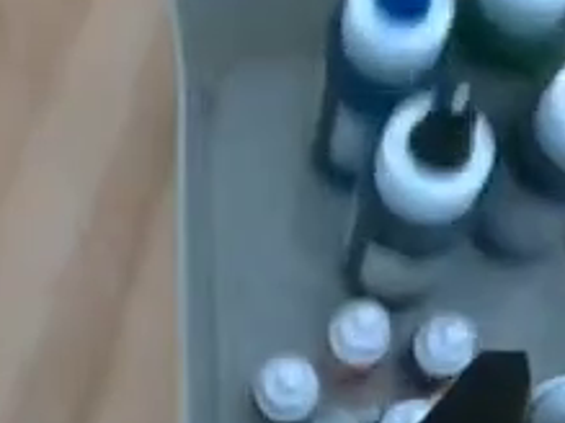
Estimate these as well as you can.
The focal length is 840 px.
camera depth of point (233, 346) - 28.0 cm
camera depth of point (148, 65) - 31.8 cm
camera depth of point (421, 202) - 20.7 cm
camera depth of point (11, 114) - 31.0 cm
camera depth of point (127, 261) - 29.3 cm
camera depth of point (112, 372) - 28.0 cm
